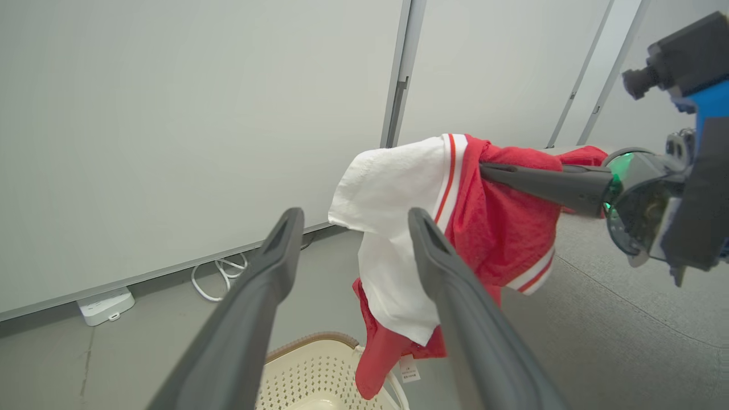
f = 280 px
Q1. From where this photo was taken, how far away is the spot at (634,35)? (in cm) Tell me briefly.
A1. Estimated at 106.7cm.

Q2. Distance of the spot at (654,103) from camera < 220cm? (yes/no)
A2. Yes

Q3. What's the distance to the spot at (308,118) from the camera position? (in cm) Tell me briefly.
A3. Looks like 64.5cm.

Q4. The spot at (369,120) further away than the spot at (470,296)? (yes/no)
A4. Yes

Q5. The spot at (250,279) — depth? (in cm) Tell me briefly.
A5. Its depth is about 7.3cm.

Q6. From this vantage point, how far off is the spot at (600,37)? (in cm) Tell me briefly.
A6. That's 116.4cm.

